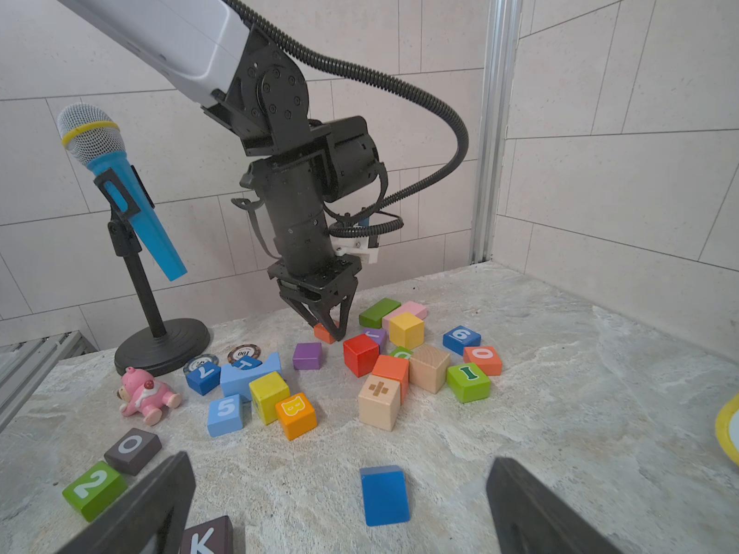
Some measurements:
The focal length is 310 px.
**Question:** depth from camera for the blue block at pixel [383, 496]
Give it in centimetres.
**Answer:** 21.3

**Question:** How far is point [77, 153] from me, looking through this camera, in centimetres?
**Answer:** 29.1

**Question:** The blue block at pixel [383, 496] is how far from the toy microphone at pixel [110, 158], in centimetres?
**Answer:** 39.4

